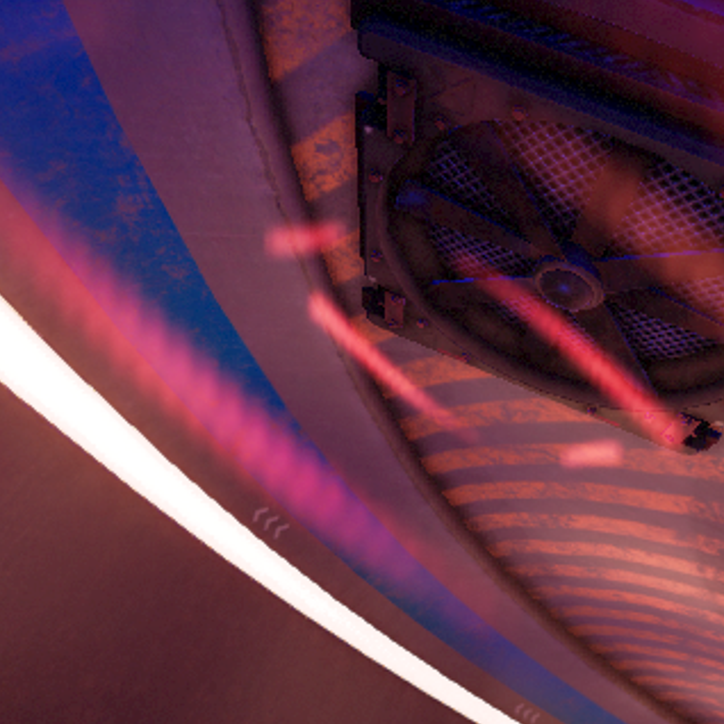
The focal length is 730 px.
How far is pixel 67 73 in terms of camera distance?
864 centimetres

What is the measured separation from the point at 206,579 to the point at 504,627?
1190cm

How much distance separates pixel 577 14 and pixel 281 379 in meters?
9.11

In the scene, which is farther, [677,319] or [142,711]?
[142,711]

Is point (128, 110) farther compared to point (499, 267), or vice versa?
point (499, 267)

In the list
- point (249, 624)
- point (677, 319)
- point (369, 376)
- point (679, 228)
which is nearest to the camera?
point (679, 228)

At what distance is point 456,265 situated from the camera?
1039 centimetres

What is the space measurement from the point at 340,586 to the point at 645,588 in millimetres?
8550

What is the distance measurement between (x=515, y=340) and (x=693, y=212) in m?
3.96

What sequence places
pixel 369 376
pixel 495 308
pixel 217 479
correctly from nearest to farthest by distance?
pixel 495 308 → pixel 369 376 → pixel 217 479

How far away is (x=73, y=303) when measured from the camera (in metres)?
11.3

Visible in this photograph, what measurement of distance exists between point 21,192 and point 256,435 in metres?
7.30

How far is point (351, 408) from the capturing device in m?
15.0

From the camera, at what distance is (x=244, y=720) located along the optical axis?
18909 millimetres

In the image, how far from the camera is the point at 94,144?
375 inches

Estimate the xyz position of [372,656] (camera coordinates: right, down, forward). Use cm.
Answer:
(48, 939, 2342)

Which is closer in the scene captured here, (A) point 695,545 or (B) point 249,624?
(A) point 695,545

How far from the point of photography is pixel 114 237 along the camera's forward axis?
10.9m

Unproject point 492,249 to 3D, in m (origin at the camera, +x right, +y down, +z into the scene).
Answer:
(1.80, -1.51, 9.56)

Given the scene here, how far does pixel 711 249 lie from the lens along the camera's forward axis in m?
7.72

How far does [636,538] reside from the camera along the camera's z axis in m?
16.8

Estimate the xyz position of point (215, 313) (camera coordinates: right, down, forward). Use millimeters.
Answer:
(-2320, -812, 12570)

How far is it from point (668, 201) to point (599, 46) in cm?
183
